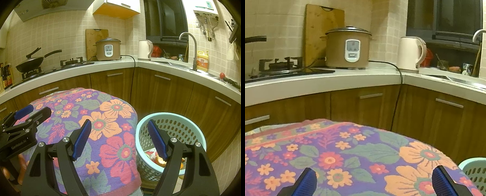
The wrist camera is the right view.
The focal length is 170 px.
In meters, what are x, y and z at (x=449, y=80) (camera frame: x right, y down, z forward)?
(0.572, -0.141, 1.063)

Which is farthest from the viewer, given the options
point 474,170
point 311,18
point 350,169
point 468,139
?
point 311,18

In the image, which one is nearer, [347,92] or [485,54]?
[347,92]

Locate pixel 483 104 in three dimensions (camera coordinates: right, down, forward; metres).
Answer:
(0.510, 0.008, 0.605)

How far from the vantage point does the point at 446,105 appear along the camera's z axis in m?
0.733

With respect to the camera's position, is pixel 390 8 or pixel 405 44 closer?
pixel 405 44

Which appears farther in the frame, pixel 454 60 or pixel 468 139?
pixel 454 60

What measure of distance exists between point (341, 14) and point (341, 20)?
46mm

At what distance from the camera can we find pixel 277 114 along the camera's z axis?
1.470ft

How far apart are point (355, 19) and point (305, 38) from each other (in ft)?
1.588

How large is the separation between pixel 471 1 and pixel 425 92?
1.033 m

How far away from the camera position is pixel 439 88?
2.448 ft

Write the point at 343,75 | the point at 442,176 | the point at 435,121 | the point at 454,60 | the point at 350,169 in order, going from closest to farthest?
the point at 442,176 → the point at 350,169 → the point at 343,75 → the point at 435,121 → the point at 454,60

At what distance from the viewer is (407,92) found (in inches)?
34.37

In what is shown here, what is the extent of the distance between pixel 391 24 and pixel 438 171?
1.407 metres

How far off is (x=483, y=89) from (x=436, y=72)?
1.961ft

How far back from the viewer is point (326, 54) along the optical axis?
3.120 feet

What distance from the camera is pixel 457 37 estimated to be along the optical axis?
1188mm

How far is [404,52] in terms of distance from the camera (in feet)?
3.451

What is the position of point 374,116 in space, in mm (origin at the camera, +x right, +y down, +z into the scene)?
(43, 86, 780)

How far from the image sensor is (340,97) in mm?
617

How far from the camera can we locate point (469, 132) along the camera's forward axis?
2.168ft

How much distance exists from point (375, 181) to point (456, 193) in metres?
0.179
